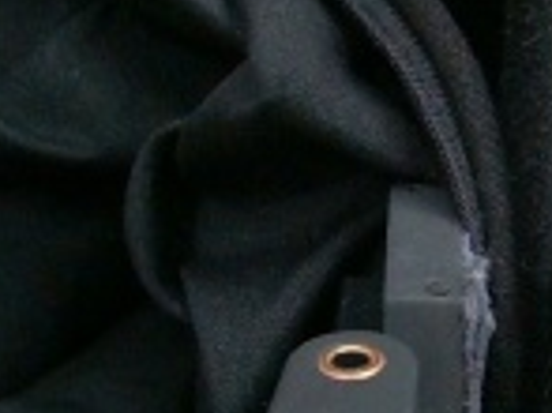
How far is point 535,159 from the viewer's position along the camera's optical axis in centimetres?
8.9

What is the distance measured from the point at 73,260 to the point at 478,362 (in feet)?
0.318

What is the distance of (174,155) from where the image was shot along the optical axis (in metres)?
0.124

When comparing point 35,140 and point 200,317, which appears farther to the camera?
point 35,140

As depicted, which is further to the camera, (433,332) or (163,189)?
(163,189)

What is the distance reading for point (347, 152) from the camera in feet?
0.332

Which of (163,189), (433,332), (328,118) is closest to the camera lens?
(433,332)

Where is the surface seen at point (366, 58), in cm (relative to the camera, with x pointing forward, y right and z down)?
(10.1, 1.1, -1.8)

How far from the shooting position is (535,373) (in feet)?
0.289

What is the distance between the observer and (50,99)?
5.55 inches

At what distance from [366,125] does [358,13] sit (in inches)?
0.55

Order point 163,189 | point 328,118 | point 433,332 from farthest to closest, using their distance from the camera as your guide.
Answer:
point 163,189 → point 328,118 → point 433,332

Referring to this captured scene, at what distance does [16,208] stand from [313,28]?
0.082m

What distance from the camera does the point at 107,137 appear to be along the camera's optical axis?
13.9 cm

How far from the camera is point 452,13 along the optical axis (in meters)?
0.098

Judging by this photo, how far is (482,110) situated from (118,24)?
0.067 meters

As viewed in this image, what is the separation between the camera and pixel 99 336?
6.74 inches

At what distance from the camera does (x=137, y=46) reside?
0.440 feet

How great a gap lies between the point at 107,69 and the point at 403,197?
61 mm

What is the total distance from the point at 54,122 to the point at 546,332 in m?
0.089

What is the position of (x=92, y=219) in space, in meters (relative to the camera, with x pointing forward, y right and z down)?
(0.160, -0.033, 0.002)

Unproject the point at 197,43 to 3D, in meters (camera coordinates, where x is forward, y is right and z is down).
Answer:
(0.122, -0.011, -0.024)

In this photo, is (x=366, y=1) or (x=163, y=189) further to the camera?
(x=163, y=189)
